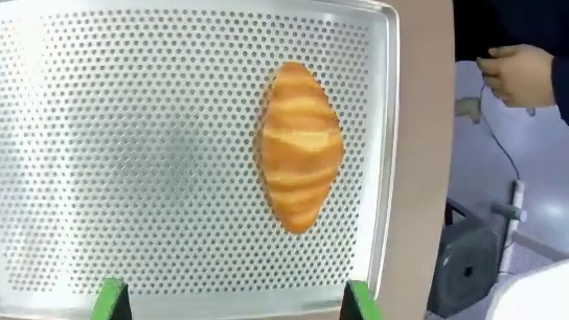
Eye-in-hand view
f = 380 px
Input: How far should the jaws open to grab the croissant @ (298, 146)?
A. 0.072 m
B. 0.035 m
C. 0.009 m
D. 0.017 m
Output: A
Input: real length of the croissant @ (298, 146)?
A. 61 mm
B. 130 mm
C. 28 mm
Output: B
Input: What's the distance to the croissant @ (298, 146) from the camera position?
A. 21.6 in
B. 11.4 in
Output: B
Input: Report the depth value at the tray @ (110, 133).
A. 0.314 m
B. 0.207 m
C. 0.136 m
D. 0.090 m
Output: A
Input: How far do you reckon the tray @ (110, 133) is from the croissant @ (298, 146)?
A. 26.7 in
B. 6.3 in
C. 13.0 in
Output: B
